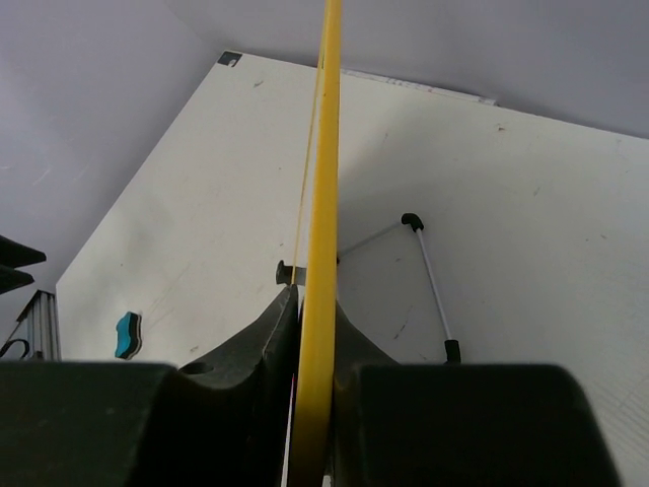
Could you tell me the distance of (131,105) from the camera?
3.039ft

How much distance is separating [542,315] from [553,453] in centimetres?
29.7

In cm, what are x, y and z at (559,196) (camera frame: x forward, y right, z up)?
(31.7, 18.9, 4.3)

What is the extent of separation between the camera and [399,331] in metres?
0.353

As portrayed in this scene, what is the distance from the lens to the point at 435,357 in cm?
32.3

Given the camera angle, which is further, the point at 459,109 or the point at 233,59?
the point at 233,59

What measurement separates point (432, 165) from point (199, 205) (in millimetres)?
424

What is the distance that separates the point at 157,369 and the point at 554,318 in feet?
1.013

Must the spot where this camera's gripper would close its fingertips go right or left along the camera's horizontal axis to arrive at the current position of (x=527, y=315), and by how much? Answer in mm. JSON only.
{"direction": "right", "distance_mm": 158}

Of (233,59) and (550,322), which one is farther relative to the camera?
(233,59)

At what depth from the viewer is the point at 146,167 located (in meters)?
0.916

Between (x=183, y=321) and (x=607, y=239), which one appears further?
(x=183, y=321)

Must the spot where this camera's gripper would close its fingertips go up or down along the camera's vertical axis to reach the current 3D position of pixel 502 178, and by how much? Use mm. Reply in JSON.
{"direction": "up", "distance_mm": 81}

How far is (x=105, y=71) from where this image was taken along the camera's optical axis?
2.861 ft

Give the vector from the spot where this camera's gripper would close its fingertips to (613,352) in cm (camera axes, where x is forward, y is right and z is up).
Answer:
(10.4, 19.3, -5.0)

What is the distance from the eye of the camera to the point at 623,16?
23.6 centimetres

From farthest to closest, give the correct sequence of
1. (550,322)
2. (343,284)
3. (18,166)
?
(18,166), (343,284), (550,322)

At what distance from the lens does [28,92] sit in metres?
0.816

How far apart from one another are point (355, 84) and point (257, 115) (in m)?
0.213

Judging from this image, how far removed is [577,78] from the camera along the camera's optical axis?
301 mm

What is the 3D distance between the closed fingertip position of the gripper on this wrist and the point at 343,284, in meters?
0.266

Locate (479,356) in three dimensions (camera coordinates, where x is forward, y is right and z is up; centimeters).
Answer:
(30.2, 11.8, -8.2)

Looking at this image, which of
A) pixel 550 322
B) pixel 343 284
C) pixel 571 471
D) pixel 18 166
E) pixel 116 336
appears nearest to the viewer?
pixel 571 471

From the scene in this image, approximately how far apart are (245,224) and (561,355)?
1.380ft

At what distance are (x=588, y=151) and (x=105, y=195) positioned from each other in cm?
100.9

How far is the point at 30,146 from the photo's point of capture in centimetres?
85.8

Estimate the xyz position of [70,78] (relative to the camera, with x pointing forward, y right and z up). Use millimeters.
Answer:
(843, -547, 367)
